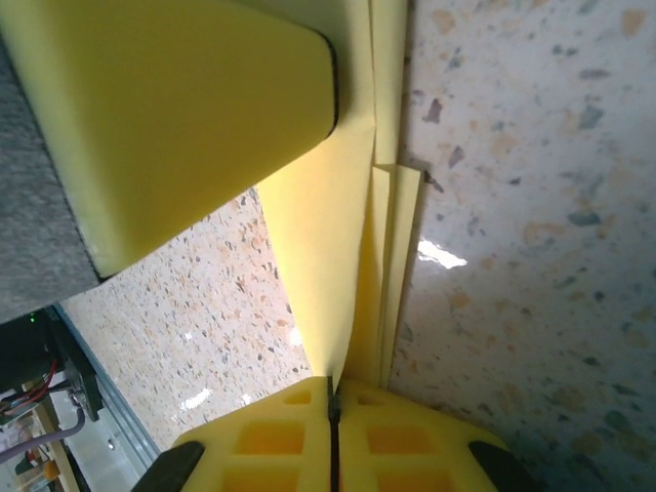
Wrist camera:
Of the surface at column 169, row 327 and the surface at column 435, row 214, which is a longer way from the camera? -> surface at column 169, row 327
Report the point-to-point distance between the surface at column 169, row 327 and the surface at column 38, row 277. In centimetres, please. -> 13.1
How far does the surface at column 38, row 277 lie from the point of view of this shot? In centimetres, please. -> 4.4
